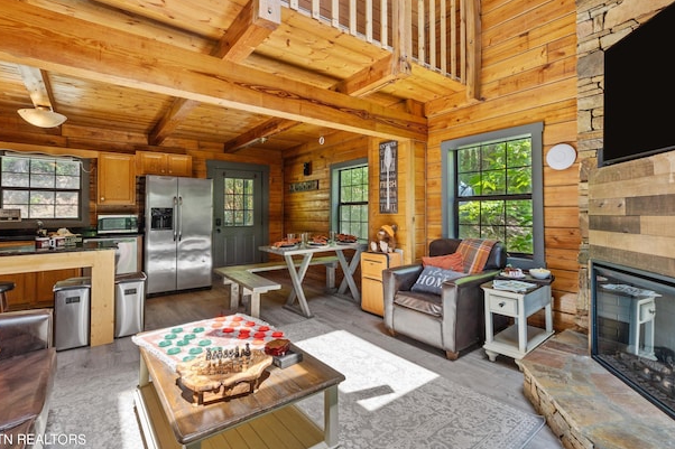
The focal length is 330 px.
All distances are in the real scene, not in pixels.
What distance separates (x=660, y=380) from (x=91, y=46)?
12.6ft

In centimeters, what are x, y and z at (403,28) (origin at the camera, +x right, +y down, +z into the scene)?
(54, -160, 265)

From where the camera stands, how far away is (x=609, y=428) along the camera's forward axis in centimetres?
146

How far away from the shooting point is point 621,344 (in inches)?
76.2

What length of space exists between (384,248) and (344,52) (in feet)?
7.29

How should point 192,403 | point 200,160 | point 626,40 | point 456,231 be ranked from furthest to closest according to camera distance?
point 200,160 → point 456,231 → point 626,40 → point 192,403

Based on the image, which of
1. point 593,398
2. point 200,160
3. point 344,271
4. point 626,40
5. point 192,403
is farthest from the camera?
point 200,160

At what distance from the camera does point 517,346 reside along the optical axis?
8.48 feet

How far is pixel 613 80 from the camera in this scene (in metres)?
2.16

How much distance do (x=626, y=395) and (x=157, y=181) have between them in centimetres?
559

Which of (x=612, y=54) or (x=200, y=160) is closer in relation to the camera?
(x=612, y=54)

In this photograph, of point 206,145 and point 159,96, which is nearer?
point 159,96

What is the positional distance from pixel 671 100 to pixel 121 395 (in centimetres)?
371

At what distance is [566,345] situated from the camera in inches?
91.3

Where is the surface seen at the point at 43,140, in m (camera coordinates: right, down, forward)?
(-4.34, -1.24, 4.91)

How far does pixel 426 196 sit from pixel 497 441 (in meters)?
2.87

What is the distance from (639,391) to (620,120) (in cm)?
162

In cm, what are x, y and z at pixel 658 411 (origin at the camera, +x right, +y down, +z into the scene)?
(154, 90, 154)

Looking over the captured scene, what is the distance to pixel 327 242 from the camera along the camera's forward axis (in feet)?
14.6

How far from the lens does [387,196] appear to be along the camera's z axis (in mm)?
4281

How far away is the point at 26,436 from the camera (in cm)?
122

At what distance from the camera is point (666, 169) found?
1.54 m
